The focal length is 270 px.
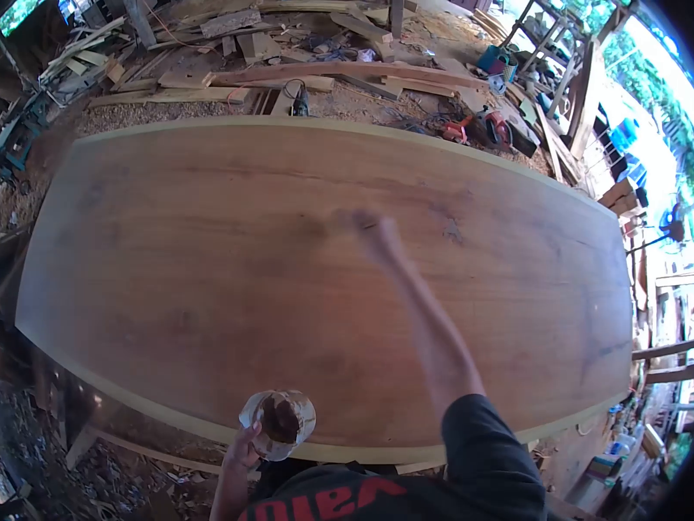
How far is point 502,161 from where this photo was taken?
0.673 meters

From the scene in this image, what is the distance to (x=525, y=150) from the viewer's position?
1.509 metres

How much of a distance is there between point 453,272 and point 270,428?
0.531 metres

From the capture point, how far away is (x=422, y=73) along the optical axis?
5.183ft

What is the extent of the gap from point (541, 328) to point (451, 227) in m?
0.392

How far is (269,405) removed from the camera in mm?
463

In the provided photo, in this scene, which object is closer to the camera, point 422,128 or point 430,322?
point 430,322

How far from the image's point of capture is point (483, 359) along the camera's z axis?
563 millimetres

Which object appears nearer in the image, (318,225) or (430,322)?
(430,322)

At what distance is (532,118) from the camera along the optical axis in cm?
181.6

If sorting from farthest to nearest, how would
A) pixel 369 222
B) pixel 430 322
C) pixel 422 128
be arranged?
pixel 422 128 > pixel 369 222 > pixel 430 322

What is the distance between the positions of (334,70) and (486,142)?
122.8cm

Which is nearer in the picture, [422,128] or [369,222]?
[369,222]

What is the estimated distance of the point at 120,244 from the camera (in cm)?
52.7

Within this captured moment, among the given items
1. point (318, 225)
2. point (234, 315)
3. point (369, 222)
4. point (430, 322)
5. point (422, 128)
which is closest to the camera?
point (430, 322)

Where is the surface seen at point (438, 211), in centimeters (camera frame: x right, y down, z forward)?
(23.2, -12.3, 64.4)

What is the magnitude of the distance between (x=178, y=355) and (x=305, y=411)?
30.3cm

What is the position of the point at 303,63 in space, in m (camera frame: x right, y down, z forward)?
(-0.291, -1.487, 1.601)

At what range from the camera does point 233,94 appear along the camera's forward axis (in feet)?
5.078

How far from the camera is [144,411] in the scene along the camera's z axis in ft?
1.323

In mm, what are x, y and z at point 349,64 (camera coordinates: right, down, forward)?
(54, -1444, 1593)

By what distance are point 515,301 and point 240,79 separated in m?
2.137

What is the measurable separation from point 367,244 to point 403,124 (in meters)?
1.475
